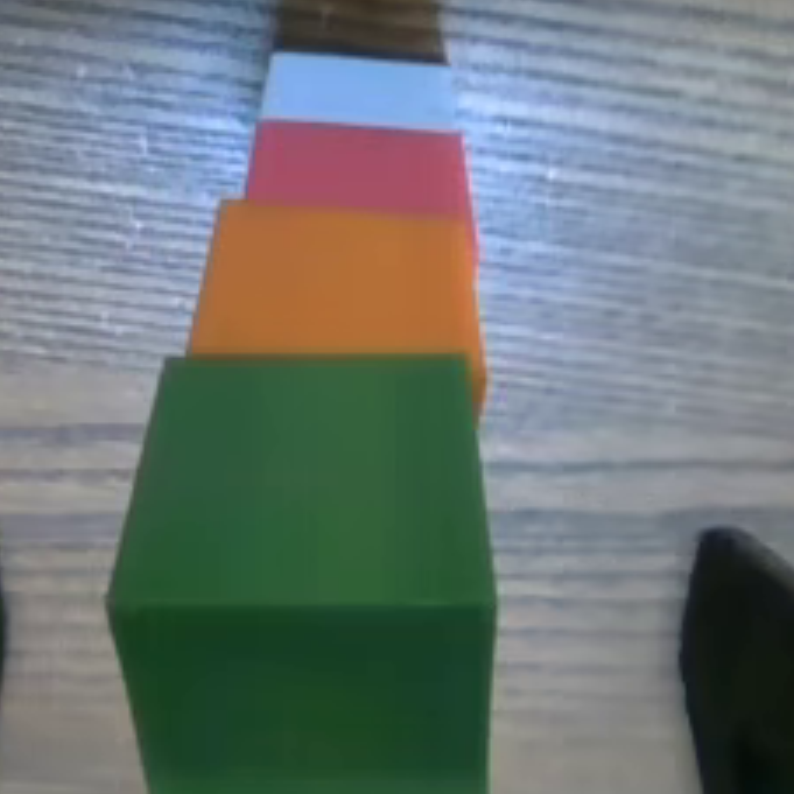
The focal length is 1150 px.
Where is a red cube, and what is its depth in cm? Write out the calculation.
Position in the image: (355, 173)
Edges: (258, 145), (466, 192)
Span in the image = sqrt((466 - 258)**2 + (192 - 145)**2) = 213 px
True span ~ 2.5 cm
Distance from the camera = focal length * true span / span in the image = 1150 * 2.5 / 213 = 13.5 cm
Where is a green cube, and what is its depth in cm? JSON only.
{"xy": [306, 582], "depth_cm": 7.6}
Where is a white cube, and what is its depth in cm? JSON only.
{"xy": [362, 92], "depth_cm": 15.4}
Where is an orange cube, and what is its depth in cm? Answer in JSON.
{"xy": [341, 285], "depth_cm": 10.7}
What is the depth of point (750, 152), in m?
0.172
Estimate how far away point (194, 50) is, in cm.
16.6
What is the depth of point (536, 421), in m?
0.199
